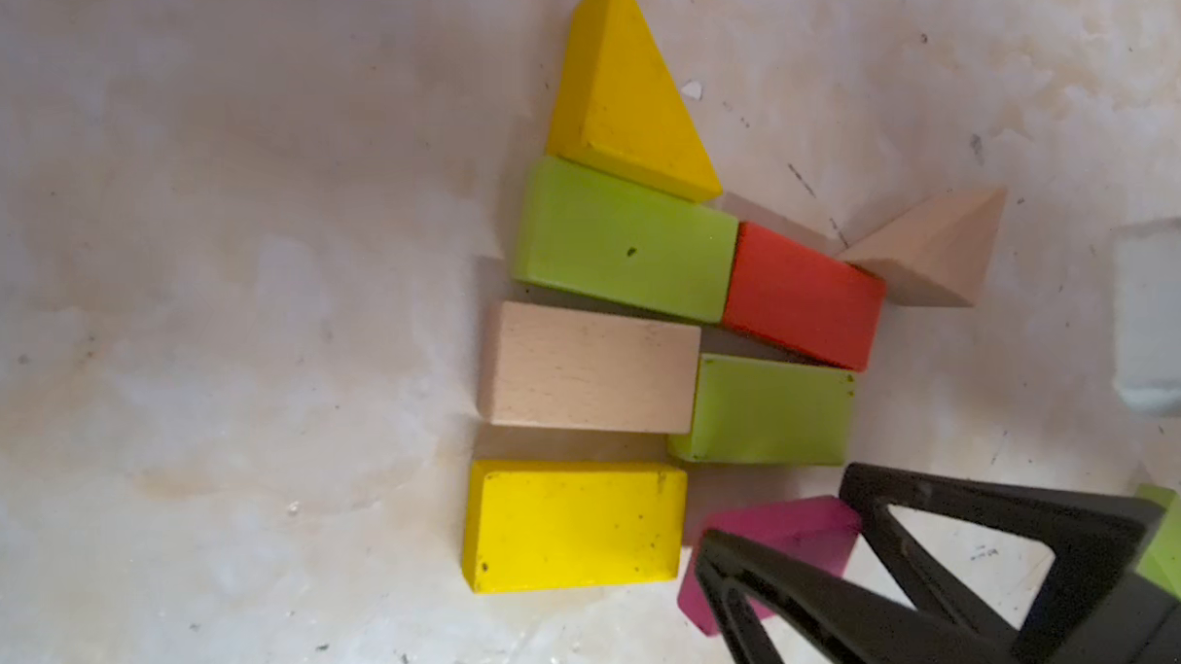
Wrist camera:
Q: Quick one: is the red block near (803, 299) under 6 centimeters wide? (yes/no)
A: Yes
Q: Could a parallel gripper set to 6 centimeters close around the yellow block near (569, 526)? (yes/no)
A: Yes
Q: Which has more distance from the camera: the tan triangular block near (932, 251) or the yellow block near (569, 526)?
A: tan triangular block
